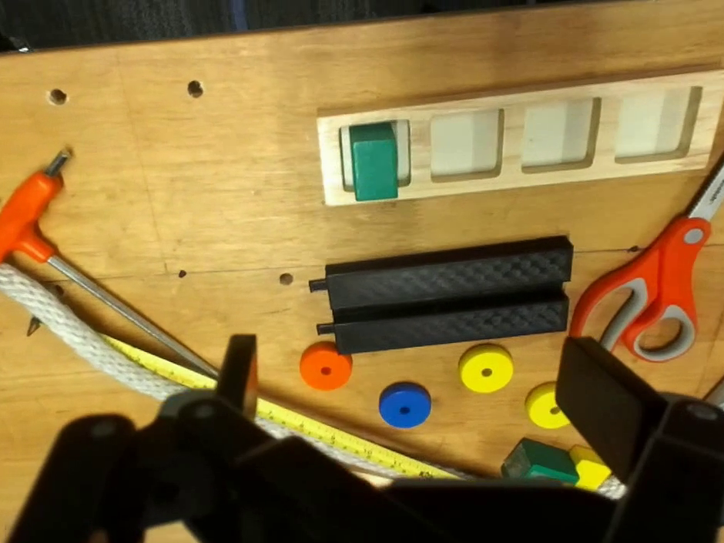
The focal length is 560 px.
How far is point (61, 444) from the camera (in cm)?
10.3
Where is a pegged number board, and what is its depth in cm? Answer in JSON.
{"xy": [601, 128], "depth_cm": 30.8}
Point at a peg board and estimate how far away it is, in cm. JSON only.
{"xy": [601, 166], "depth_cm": 31.9}
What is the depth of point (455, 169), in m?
0.333
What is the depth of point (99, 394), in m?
0.433
